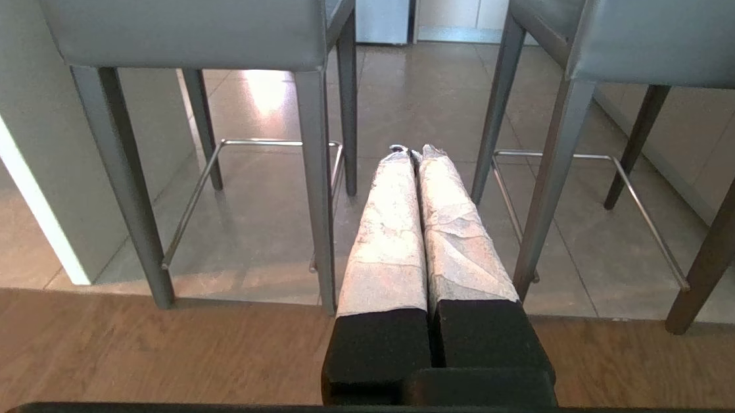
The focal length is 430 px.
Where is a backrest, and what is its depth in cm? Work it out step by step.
Position in the image: (168, 6)
Edge pixels: (43, 7), (324, 7)
Size in the image = 324 − 43 = 281 px
Physical size ≈ 37.3 cm
Depth = focal length × physical size / size in the image = 430 × 37.3 / 281 = 57.1 cm
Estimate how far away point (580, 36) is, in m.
0.598
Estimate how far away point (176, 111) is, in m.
1.323
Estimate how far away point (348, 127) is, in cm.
112.5
